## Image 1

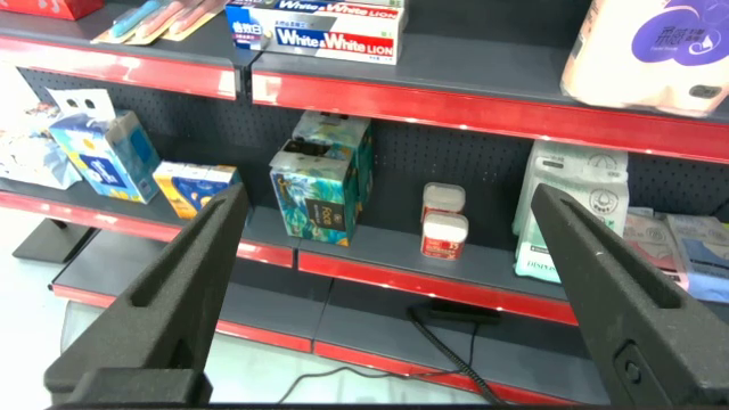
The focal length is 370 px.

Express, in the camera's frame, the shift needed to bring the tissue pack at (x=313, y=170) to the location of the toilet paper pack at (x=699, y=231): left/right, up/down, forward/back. 0.748 metres right, 0.109 metres down, 0.110 metres forward.
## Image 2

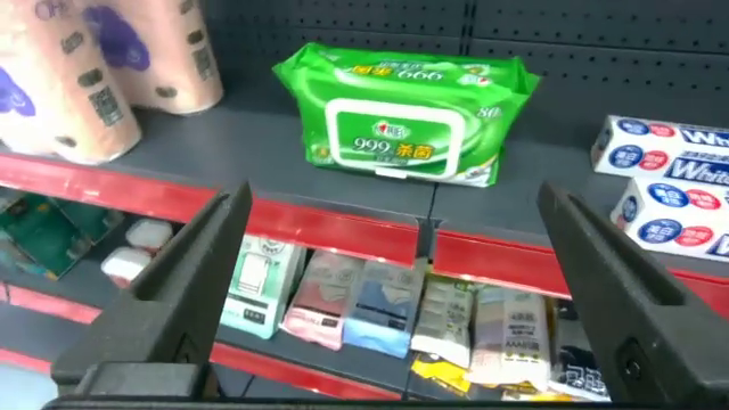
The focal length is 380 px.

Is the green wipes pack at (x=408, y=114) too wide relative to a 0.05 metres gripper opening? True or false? True.
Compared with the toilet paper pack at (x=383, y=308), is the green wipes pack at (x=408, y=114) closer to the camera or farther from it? Closer.
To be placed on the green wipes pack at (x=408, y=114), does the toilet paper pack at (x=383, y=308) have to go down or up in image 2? Up.
